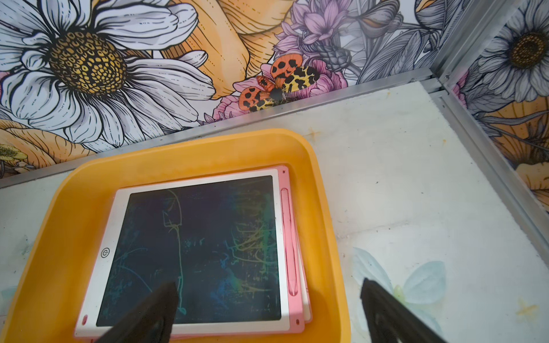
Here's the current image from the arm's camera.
Only counting the approach direction, the stylus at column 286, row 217 is forward of the fingertip plane by 14.6 centimetres.
Right now, the tablet at column 206, row 233 is 19.0 centimetres from the gripper tips.
For the fingers to line up with the stylus, the hand should shift 2.1 centimetres to the right.
